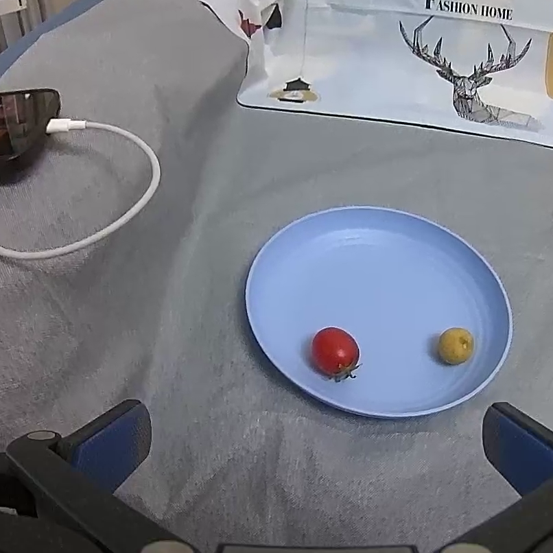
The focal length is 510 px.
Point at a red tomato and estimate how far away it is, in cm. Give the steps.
Location: (335, 350)
Edges: (310, 341), (358, 365)
Size in the image = sqrt((358 - 310)^2 + (365 - 341)^2) = 54 px
Real size ≈ 3.5 cm
Depth = focal length * real size / size in the image = 510 * 3.5 / 54 = 33.1 cm
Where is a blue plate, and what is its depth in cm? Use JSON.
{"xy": [377, 264], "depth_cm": 41.1}
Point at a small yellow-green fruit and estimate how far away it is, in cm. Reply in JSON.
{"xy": [455, 344], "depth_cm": 34.4}
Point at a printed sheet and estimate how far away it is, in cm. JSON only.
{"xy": [541, 58], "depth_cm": 63.4}
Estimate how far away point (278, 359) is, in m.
0.335
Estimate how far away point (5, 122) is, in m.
0.238
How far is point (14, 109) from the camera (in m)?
0.247
